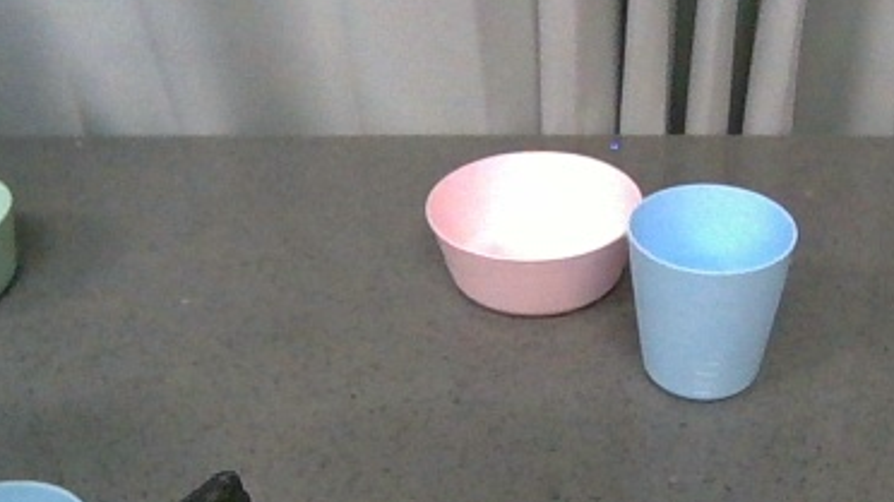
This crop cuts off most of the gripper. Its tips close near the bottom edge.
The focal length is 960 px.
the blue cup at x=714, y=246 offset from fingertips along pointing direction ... 348 millimetres
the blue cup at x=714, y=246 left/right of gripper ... right
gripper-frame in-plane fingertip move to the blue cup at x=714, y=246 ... right by 67 millimetres and down by 155 millimetres
